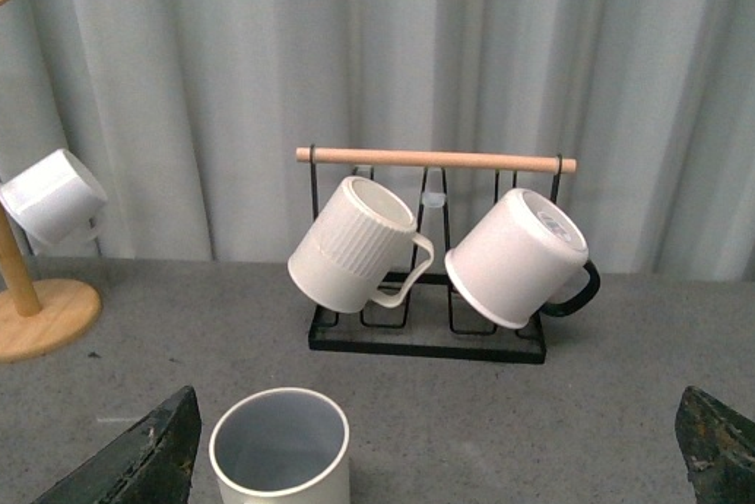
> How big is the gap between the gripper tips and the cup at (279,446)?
Distance is 32.5 cm.
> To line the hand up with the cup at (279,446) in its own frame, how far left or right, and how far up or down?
It's 7.7 cm left and 23.6 cm down.
